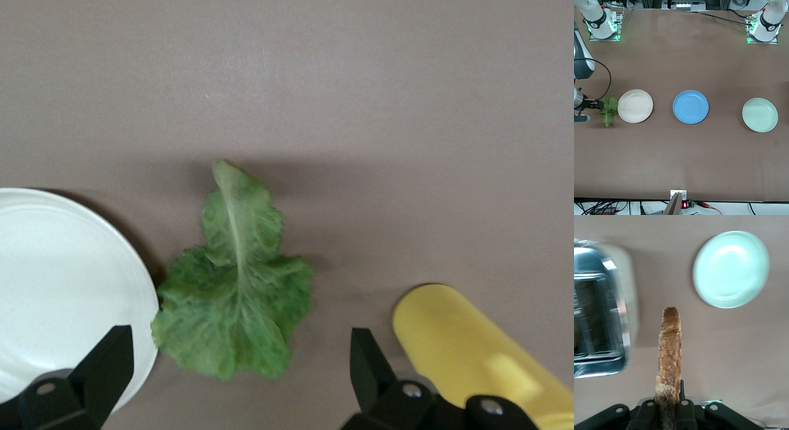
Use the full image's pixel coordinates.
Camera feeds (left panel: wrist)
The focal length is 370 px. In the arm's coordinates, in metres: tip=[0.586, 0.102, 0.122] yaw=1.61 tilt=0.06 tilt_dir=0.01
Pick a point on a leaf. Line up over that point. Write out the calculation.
Leaf: at (234, 287)
Going straight down, the gripper lands at: (254, 253)
Offset right in the picture ≈ -0.015 m
Offset up in the picture ≈ -0.024 m
Picture right, in the arm's axes = (cos(yaw), sin(yaw)) = (cos(1.61), sin(1.61)) = (-0.039, 0.999)
Picture up, in the arm's axes = (-sin(yaw), cos(yaw)) = (-0.999, -0.039)
Move = offset right × picture right + offset up × picture up = -0.015 × (-0.039, 0.999) + (-0.024) × (-0.999, -0.039) = (0.025, -0.014) m
Target = tip + move = (0.586, 0.102) + (0.025, -0.014) = (0.611, 0.088) m
Length of the move = √(0.025² + (-0.014)²) = 0.029 m
Lined up before the move (within 0.02 m)? 0.029 ≥ 0.02, so no
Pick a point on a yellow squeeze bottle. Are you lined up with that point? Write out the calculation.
Yellow squeeze bottle: at (478, 344)
Going straight down, the gripper lands at: (254, 253)
Offset right in the picture ≈ 0.136 m
Offset up in the picture ≈ -0.035 m
Picture right, in the arm's axes = (cos(yaw), sin(yaw)) = (cos(1.61), sin(1.61)) = (-0.039, 0.999)
Picture up, in the arm's axes = (-sin(yaw), cos(yaw)) = (-0.999, -0.039)
Move = offset right × picture right + offset up × picture up = 0.136 × (-0.039, 0.999) + (-0.035) × (-0.999, -0.039) = (0.030, 0.137) m
Target = tip + move = (0.586, 0.102) + (0.030, 0.137) = (0.616, 0.239) m
Length of the move = √(0.030² + 0.137²) = 0.140 m
Lined up (within 0.02 m)? 0.140 ≥ 0.02, so no
